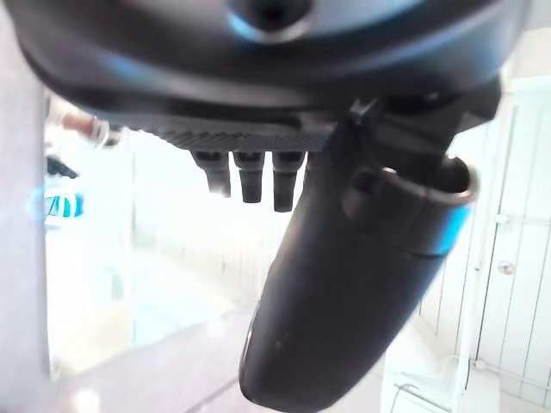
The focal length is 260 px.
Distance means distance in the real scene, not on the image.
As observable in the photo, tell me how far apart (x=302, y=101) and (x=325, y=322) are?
0.057m

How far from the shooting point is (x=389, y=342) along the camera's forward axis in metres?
0.074

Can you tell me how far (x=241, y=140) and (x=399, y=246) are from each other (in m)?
0.047

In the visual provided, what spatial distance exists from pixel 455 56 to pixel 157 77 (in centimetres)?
5.1

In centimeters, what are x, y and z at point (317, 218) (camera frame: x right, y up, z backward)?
(1.0, 0.0, -6.4)

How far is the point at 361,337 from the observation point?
73 millimetres

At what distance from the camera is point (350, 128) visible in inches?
2.11

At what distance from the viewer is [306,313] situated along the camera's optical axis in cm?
7.3

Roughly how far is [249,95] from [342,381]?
8.5 cm

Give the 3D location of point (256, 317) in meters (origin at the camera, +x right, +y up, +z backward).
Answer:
(-0.007, -0.036, -0.092)

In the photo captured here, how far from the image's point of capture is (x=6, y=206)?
14.36 inches

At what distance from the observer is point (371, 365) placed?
0.257 feet

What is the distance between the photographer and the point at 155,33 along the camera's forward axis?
0.041m

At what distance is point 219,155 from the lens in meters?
0.118

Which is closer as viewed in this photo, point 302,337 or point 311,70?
point 311,70

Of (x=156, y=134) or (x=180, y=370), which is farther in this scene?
(x=180, y=370)

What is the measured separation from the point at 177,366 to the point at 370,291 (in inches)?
32.81

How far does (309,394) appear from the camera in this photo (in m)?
0.086

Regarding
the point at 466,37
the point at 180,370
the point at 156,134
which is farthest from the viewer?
the point at 180,370

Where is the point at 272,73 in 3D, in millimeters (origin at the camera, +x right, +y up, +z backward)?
(-1, 25, -45)

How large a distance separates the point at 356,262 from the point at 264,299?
1.47 inches

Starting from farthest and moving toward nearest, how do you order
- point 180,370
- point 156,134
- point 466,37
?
point 180,370, point 156,134, point 466,37
